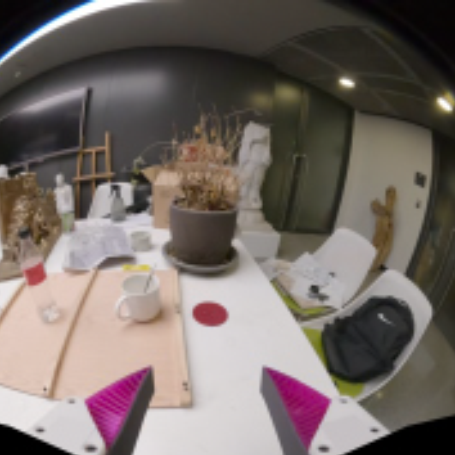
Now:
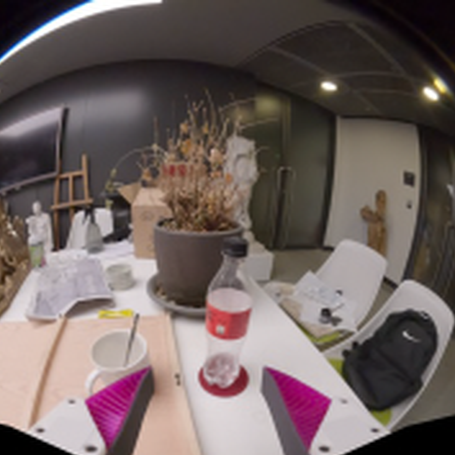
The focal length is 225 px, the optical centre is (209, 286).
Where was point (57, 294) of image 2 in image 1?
[88, 252]
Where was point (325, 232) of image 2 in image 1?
[335, 220]
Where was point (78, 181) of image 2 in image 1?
[100, 155]
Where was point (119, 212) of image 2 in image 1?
[139, 186]
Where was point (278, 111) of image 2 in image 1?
[297, 100]
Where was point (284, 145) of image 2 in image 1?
[300, 133]
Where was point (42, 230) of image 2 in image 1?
[64, 199]
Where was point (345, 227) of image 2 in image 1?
[355, 217]
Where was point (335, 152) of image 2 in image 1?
[351, 145]
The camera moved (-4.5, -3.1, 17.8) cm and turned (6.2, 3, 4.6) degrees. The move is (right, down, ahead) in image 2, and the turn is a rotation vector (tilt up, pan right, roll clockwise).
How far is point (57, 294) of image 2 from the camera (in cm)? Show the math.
In image 1: (88, 252)
Lens distortion: too large to triangulate
Estimated depth: about 57.2 cm
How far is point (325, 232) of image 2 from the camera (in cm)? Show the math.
In image 1: (335, 220)
Lens distortion: too large to triangulate
Estimated depth: about 355.5 cm
